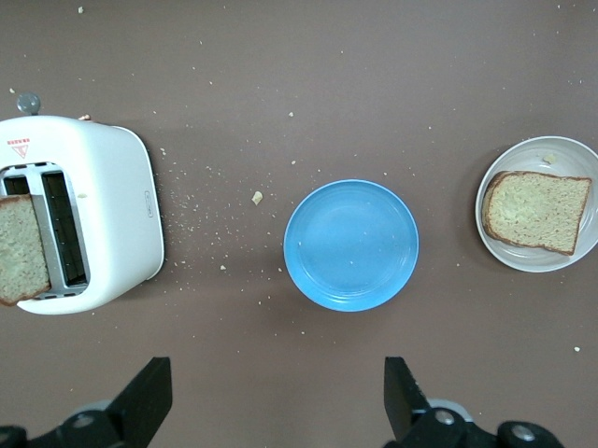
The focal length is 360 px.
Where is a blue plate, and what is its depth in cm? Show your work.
Location: (351, 242)
Edges: (291, 275), (411, 215)
Size in the image = √((411 − 291)² + (275 − 215)²) = 134 px
Physical size ≈ 19.7 cm
Distance from the camera = focal length × physical size / size in the image = 360 × 19.7 / 134 = 52.9 cm
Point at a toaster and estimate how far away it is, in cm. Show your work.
Location: (84, 172)
Edges: (66, 118), (96, 306)
Size in the image = √((96 − 66)² + (306 − 118)²) = 190 px
Physical size ≈ 20.9 cm
Distance from the camera = focal length × physical size / size in the image = 360 × 20.9 / 190 = 39.6 cm
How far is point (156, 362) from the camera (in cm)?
14.0
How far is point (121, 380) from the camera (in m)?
0.592
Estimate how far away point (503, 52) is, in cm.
50.8
